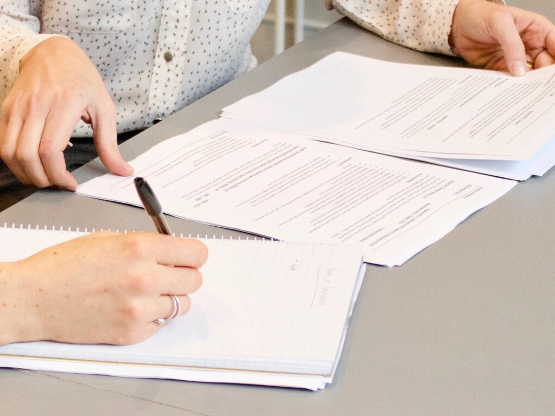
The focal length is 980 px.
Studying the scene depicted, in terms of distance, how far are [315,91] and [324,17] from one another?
1.77m

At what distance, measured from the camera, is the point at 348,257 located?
71 cm

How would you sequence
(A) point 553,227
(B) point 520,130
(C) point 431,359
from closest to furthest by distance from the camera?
1. (C) point 431,359
2. (A) point 553,227
3. (B) point 520,130

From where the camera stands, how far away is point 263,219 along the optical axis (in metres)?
0.79

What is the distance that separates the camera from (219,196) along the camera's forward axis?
2.72 feet

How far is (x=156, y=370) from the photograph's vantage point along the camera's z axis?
0.59m

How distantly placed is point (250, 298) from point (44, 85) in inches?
12.7

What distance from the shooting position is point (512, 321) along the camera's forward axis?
650 mm

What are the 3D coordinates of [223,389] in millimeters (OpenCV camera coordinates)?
(-32, 106, 576)

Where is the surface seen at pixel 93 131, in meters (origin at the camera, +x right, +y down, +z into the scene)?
(-0.17, -0.07, 0.90)

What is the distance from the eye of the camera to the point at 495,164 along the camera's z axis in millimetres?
897

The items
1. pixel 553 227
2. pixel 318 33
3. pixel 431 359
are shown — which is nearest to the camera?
pixel 431 359

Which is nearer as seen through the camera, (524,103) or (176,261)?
(176,261)

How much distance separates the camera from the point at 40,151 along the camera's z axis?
2.71 feet

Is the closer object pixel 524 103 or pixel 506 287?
pixel 506 287

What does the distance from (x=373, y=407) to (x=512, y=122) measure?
48 centimetres

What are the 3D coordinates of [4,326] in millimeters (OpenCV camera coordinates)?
(-169, 74, 596)

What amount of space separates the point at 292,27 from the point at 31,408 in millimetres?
2268

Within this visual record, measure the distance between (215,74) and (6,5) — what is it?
30 cm

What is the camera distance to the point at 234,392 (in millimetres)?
573

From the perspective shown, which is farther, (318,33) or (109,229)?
(318,33)

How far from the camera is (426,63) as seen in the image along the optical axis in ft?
4.00

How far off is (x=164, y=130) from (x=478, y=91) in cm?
34
